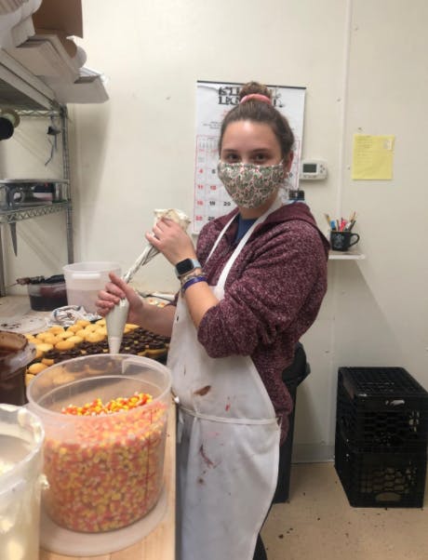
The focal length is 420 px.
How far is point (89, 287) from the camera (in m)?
1.646
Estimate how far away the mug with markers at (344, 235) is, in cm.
199.3
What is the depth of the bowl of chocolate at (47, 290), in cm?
174.6
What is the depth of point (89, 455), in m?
0.645
